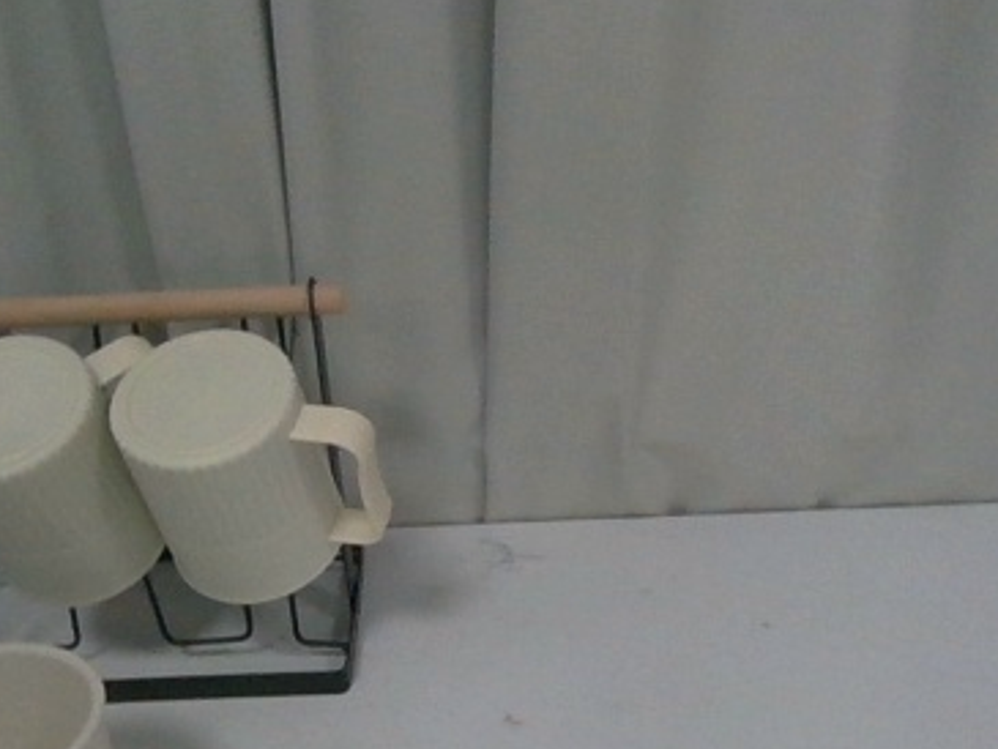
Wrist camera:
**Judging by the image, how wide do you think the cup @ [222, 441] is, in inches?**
~3.3 inches

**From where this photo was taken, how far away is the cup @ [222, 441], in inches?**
~16.5 inches

